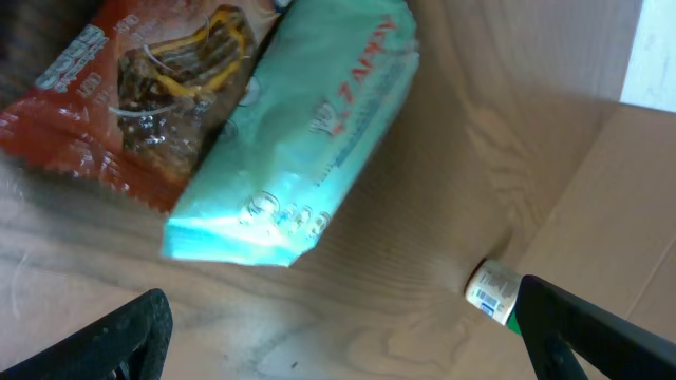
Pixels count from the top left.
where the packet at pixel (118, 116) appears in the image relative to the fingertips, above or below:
above
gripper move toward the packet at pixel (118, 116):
5.6 centimeters to the left, 5.1 centimeters up, 1.5 centimeters forward
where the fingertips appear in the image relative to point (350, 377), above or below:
above
